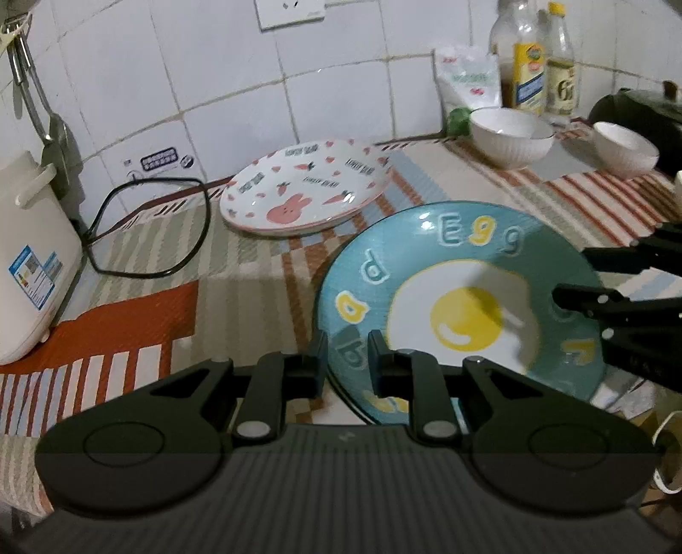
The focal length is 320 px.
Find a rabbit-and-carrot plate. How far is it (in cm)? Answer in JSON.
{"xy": [301, 189], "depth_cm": 38.0}
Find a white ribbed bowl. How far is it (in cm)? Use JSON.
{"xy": [515, 139], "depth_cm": 31.2}
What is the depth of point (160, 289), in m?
0.297
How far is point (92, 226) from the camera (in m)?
0.413
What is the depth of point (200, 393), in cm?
7.3
